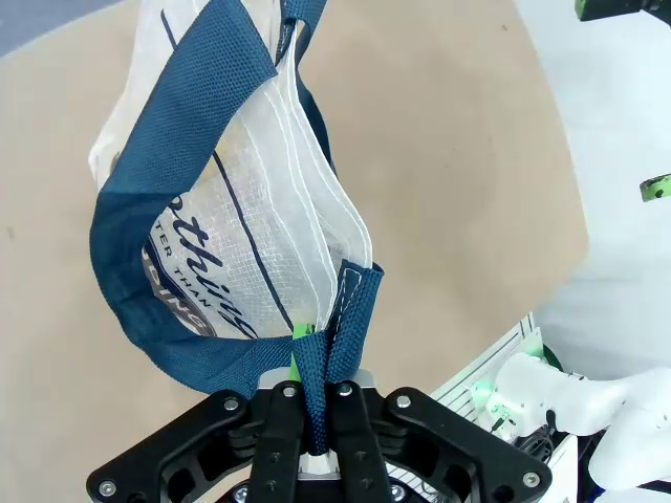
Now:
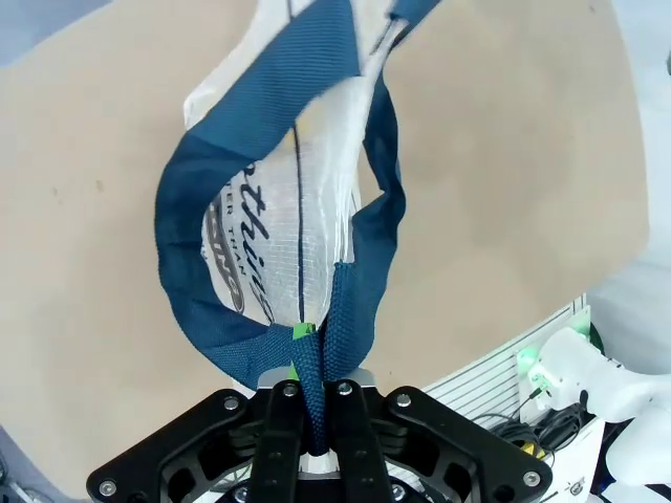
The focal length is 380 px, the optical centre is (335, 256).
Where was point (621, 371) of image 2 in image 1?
[585, 382]
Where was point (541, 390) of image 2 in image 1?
[503, 420]
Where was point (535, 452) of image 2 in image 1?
hidden
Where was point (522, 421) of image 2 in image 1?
hidden
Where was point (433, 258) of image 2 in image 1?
hidden
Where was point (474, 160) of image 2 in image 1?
[395, 185]
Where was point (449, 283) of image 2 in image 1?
[385, 317]
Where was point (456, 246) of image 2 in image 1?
[387, 277]
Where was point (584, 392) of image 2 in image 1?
[550, 412]
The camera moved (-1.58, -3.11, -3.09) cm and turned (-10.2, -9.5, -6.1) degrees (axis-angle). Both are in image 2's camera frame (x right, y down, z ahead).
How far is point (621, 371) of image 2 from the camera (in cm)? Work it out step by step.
Match in image 1: (585, 382)
Lens distortion: too large to triangulate
Depth ≈ 56.7 cm
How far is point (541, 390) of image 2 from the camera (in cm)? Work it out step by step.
Match in image 1: (503, 420)
Lens distortion: too large to triangulate
Depth ≈ 73.2 cm
